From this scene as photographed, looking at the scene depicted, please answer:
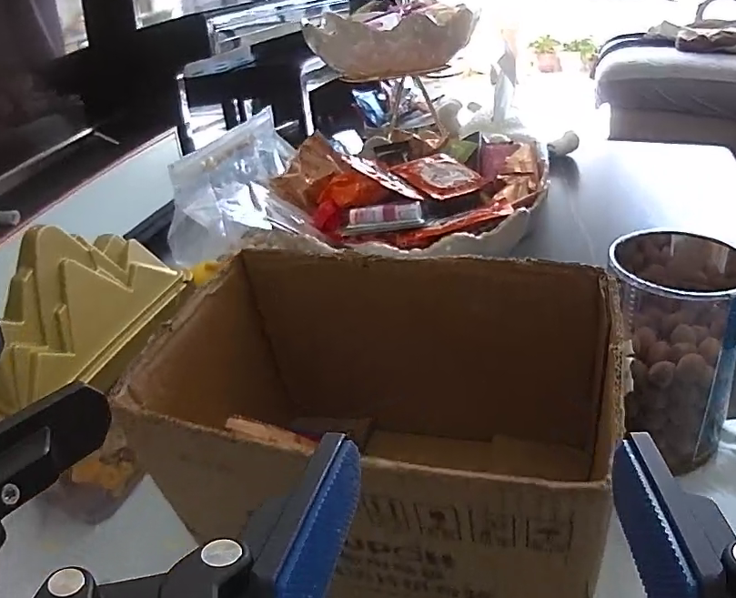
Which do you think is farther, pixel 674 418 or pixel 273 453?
pixel 674 418

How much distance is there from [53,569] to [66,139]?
1.63 meters

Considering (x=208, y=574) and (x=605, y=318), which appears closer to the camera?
(x=208, y=574)

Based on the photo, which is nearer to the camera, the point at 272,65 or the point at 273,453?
the point at 273,453

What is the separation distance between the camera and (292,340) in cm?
38.2

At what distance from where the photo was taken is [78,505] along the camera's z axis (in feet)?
1.20

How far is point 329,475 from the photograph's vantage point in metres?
0.11

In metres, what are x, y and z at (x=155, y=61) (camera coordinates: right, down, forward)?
(-0.697, -0.721, 1.561)

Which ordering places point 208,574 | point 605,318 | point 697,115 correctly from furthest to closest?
point 697,115, point 605,318, point 208,574

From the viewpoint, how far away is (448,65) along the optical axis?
54.0 centimetres

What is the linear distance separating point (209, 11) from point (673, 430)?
1662mm

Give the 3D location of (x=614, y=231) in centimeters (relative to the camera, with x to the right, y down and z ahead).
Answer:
(29.0, -8.1, 61.6)

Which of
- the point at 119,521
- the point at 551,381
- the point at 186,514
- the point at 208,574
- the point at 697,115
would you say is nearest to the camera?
the point at 208,574

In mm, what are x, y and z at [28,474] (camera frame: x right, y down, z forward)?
(-77, 37, 103)

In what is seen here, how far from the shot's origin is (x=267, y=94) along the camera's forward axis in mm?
2024

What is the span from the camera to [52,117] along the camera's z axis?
1.60 m

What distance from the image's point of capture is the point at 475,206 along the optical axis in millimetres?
518

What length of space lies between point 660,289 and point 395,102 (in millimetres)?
714

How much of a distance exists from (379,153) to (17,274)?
1.322 feet

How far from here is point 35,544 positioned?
1.163 ft

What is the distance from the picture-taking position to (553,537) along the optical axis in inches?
7.30

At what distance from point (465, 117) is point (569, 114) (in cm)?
210.3

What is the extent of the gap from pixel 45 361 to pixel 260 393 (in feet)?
0.52
